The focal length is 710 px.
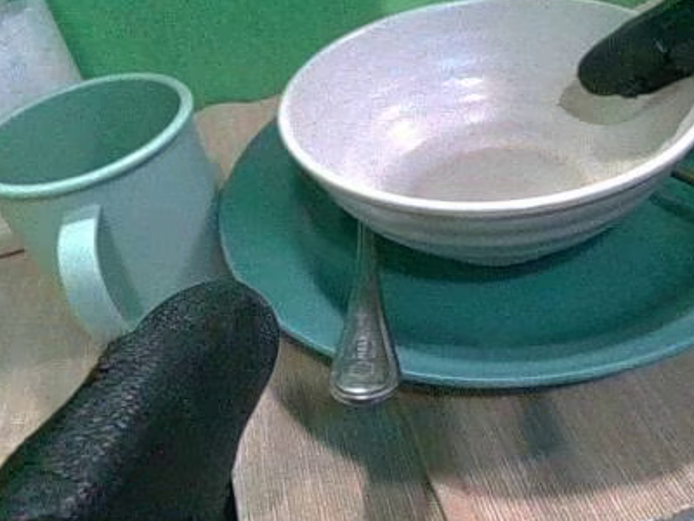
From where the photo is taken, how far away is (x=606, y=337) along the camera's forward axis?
0.219 metres

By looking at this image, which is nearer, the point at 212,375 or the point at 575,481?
the point at 212,375

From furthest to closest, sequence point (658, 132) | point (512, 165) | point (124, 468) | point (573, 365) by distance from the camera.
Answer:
point (512, 165) → point (658, 132) → point (573, 365) → point (124, 468)

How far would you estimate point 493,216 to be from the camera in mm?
199

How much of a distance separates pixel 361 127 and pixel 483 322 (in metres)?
0.102

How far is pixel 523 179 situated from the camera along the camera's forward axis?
29.3 cm

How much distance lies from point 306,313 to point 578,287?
0.317 ft

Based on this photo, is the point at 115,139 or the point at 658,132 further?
the point at 115,139

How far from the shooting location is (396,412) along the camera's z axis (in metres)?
0.236

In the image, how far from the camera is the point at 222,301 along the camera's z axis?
0.093 meters

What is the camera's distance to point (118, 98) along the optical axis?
0.299m

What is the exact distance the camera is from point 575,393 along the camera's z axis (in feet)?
0.746

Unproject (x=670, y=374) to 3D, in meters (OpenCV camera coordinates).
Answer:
(0.108, 0.038, 0.226)

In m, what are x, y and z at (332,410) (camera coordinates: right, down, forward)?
(-0.004, 0.051, 0.242)

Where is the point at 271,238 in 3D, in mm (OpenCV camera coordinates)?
(-28, -8, 274)

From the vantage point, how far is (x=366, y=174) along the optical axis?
29.0cm

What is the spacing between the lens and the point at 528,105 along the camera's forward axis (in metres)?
0.307

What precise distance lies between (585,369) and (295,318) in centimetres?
9.4

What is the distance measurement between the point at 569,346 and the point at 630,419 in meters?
0.030

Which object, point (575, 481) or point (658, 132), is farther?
point (658, 132)

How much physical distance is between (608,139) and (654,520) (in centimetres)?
15.1

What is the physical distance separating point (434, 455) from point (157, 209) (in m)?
0.127

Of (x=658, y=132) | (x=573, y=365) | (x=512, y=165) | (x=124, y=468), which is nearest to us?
(x=124, y=468)
